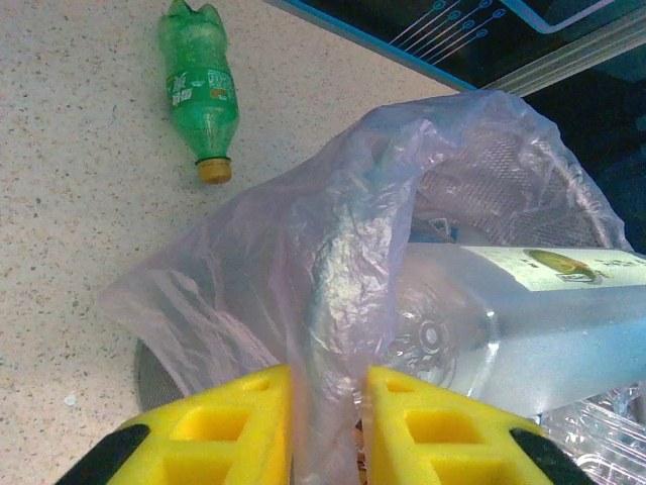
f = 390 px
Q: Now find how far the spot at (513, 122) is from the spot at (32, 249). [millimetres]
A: Around 332 millimetres.
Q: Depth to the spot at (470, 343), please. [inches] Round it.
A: Around 5 inches.
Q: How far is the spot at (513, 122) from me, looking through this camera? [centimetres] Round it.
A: Around 18 centimetres.
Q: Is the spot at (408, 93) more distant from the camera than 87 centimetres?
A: No.
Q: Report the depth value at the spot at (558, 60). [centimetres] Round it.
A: Around 67 centimetres.
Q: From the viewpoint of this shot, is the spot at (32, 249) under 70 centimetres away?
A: Yes.
